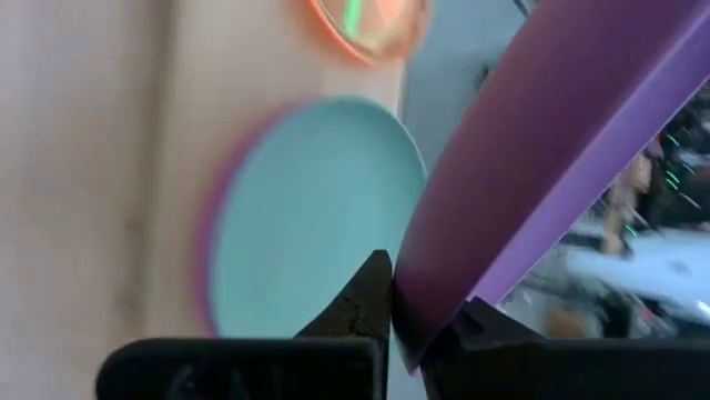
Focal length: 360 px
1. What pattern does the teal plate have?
None, plain solid color
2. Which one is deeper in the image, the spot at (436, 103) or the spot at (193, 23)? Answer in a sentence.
Of the spot at (193, 23) and the spot at (436, 103), the more remote from the camera is the spot at (436, 103).
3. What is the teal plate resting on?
The teal plate is on top of a pinkish-purple item on the table.
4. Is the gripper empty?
No, it is holding a purple object.
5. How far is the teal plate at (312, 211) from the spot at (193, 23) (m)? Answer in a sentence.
A straight line from the teal plate at (312, 211) to the spot at (193, 23) would be 0.125 metres long.
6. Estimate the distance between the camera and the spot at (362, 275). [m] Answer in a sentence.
In this image, the depth of the spot at (362, 275) is roughly 0.087 metres.
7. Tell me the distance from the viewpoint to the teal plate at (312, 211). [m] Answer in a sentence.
The teal plate at (312, 211) has a depth from the camera of 0.238 metres.
